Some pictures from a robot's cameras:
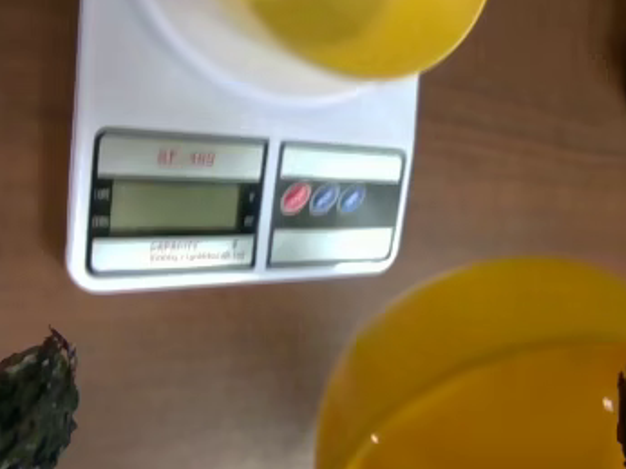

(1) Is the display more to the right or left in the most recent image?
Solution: left
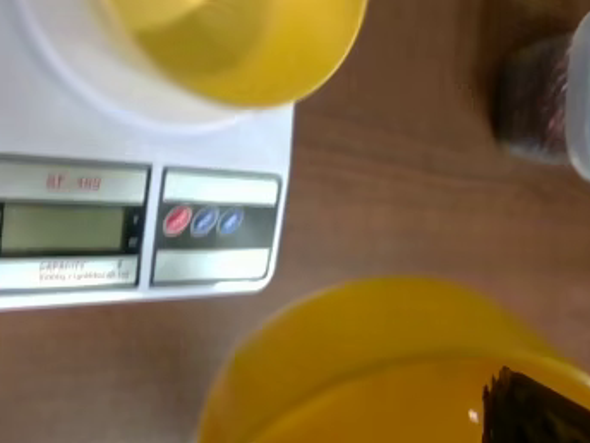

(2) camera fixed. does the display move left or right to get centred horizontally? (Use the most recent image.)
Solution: right
